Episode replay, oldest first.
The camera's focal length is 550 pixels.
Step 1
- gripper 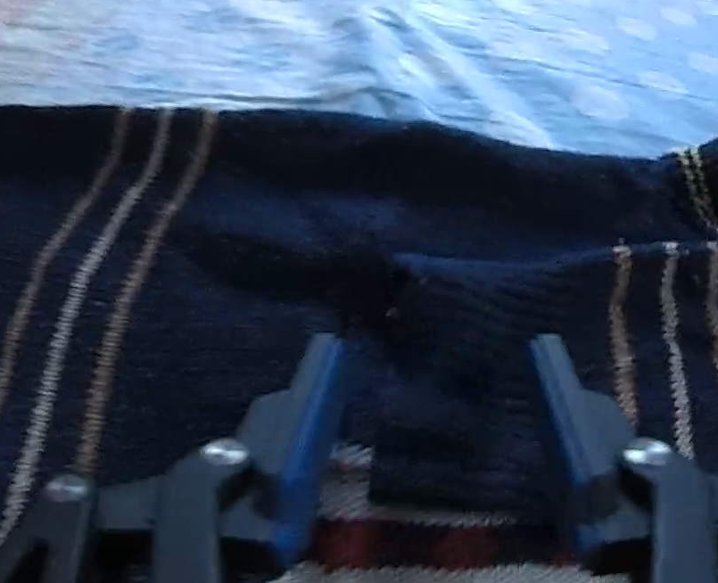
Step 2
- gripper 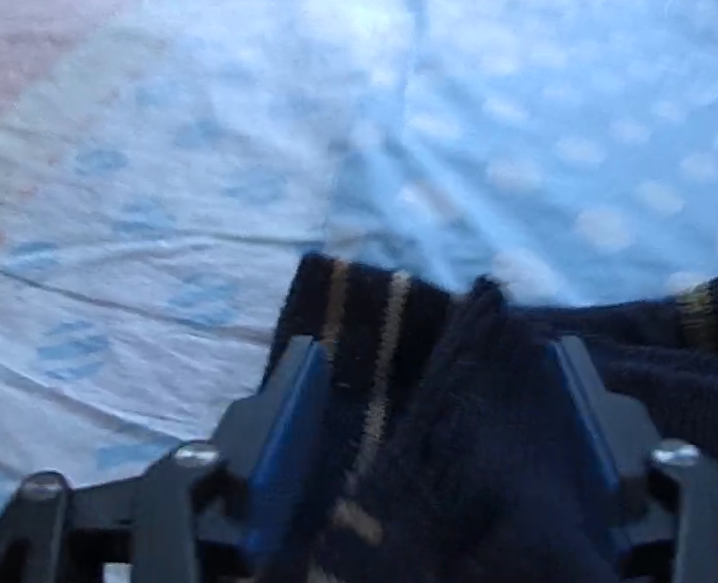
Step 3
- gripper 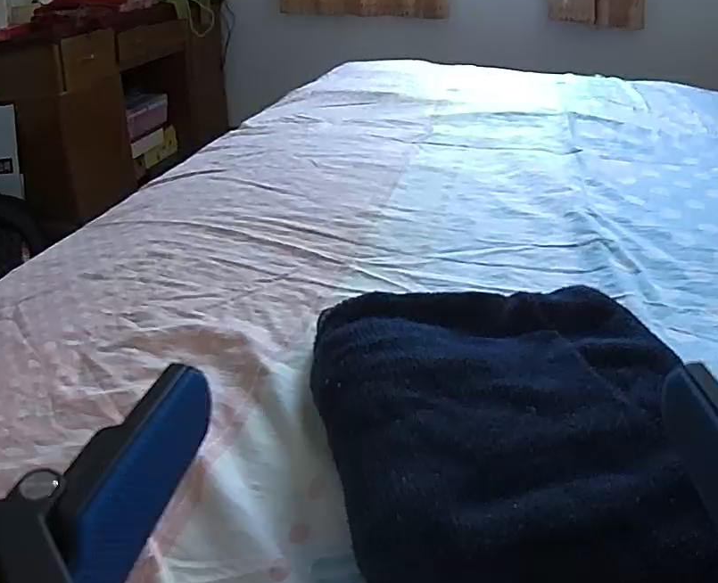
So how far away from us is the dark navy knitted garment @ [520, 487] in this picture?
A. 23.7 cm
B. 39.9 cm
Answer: A
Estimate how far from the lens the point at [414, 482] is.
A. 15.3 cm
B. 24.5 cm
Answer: B
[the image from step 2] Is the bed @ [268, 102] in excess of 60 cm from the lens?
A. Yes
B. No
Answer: B
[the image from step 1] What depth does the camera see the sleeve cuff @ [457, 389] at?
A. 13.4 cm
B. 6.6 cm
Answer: A
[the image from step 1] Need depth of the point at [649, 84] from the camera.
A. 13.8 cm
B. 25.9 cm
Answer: B
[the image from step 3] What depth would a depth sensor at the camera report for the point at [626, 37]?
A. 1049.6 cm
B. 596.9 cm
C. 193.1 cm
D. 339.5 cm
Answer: C
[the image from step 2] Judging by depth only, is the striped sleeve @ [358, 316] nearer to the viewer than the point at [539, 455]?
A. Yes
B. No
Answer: B
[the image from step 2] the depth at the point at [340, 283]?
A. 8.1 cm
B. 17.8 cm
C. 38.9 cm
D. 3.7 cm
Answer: B
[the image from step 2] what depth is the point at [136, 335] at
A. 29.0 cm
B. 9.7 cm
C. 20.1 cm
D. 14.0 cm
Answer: C
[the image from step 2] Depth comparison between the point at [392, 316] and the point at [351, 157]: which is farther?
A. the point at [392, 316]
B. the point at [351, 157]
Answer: B
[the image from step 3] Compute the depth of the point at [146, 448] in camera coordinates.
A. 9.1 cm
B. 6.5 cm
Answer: A
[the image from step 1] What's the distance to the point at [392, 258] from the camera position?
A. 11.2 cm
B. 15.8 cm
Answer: B
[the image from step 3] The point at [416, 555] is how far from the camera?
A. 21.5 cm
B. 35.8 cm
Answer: A
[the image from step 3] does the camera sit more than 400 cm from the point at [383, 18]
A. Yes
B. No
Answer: B
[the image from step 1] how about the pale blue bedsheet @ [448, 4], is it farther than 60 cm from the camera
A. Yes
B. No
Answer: B
